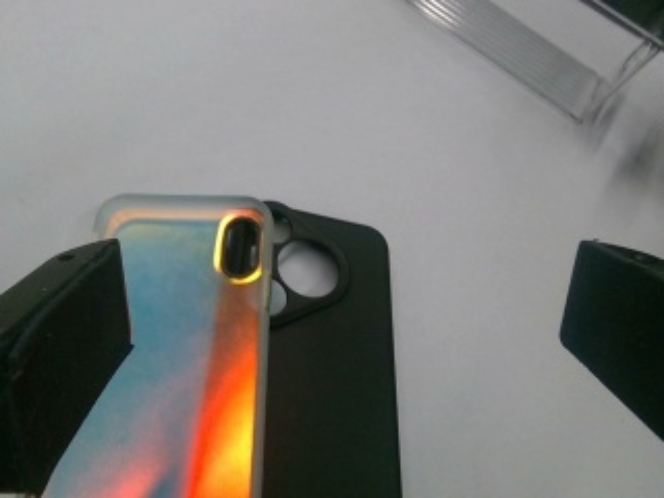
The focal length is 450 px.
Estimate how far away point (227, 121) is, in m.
0.251
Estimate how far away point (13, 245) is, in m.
0.183
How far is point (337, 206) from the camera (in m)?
0.242
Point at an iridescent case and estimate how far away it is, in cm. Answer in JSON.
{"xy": [167, 443], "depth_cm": 16.0}
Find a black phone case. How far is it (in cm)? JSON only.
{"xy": [330, 457], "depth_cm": 16.4}
